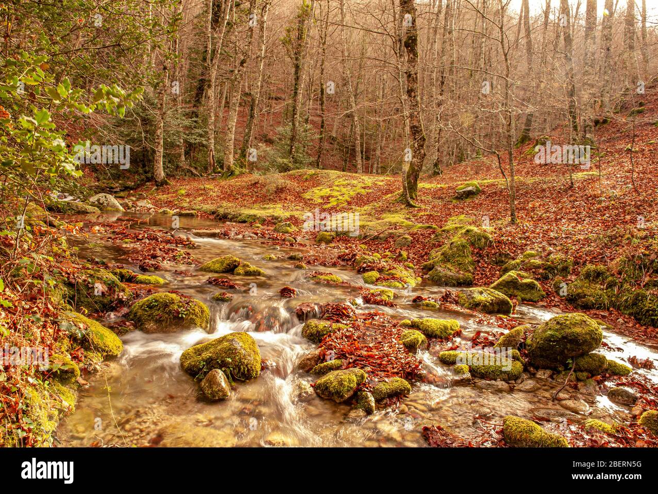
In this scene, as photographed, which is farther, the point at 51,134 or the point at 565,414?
the point at 565,414

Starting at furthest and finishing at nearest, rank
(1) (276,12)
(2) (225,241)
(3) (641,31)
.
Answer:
1. (1) (276,12)
2. (3) (641,31)
3. (2) (225,241)

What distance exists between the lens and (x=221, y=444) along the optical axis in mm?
3581

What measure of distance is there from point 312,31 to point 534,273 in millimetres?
36844

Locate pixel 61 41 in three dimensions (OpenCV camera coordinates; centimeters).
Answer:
(-367, -282, 458)

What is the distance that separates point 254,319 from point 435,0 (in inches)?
1288

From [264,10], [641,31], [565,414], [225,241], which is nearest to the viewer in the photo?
[565,414]

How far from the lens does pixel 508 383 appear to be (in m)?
4.90

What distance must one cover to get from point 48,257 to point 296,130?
2403cm

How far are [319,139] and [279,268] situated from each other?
105 feet

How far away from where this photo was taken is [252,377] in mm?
4738

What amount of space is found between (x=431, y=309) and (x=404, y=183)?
9119mm

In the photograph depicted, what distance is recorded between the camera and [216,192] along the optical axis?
20.8 meters

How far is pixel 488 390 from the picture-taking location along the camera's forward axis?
186 inches

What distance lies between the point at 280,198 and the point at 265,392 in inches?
635

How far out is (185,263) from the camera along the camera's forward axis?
29.8ft

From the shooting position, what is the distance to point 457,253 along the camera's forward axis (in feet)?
33.1

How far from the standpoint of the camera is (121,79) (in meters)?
5.64

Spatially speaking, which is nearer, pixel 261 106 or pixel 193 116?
pixel 193 116

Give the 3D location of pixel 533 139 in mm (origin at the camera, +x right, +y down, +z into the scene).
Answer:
(15344, -8063, 24815)

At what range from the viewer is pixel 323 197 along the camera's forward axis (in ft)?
63.0

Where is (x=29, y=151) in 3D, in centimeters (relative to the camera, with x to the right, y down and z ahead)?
(-218, -70, 244)

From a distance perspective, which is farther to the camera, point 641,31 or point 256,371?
point 641,31
